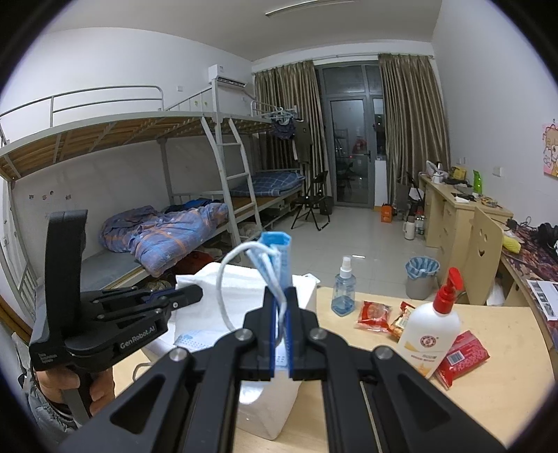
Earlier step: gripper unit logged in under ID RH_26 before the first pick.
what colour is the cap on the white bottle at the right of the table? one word Red
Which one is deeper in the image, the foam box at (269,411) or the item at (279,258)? The foam box.
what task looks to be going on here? Putting items into a white box
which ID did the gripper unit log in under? The gripper unit logged in under RH_26.
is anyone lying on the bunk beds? No, there's nobody on the beds.
